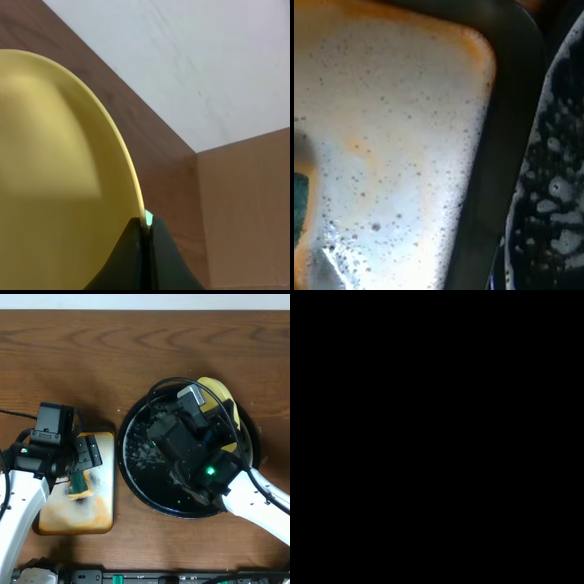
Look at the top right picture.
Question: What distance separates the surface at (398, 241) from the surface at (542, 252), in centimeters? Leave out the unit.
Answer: 7.9

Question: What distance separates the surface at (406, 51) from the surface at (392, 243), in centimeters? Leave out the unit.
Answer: 8.4

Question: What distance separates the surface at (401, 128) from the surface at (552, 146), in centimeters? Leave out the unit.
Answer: 7.9

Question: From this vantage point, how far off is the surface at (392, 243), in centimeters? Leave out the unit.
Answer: 19.4

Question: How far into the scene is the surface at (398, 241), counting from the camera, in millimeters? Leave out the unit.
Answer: 195

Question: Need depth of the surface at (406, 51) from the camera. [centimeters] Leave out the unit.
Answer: 19.3

